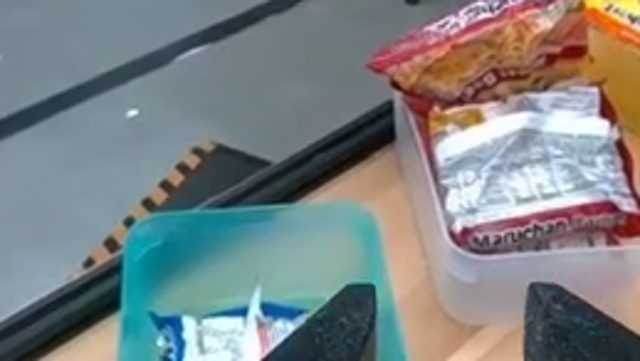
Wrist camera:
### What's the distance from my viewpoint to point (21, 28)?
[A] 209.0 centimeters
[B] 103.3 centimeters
[A]

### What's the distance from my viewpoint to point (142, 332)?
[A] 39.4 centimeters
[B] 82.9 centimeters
[A]

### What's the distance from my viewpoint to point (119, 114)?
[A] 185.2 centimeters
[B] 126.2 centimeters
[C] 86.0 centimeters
[A]

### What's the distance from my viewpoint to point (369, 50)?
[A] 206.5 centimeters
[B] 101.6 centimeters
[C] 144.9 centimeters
[A]

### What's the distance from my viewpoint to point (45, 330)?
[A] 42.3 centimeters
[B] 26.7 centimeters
[A]

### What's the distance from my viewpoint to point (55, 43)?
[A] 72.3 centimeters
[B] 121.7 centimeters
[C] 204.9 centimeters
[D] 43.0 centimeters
[C]

